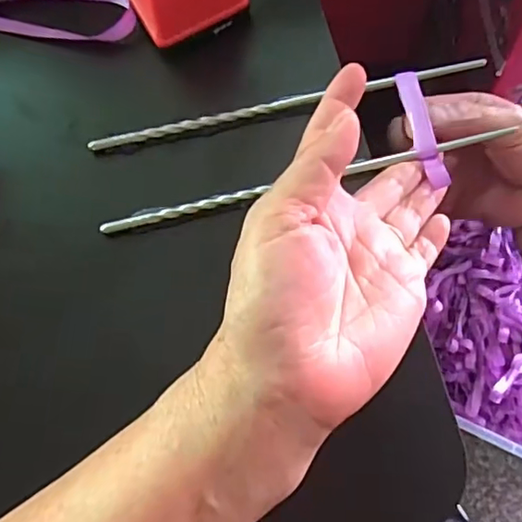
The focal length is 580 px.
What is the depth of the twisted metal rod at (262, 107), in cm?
32.1
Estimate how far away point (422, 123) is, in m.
0.305
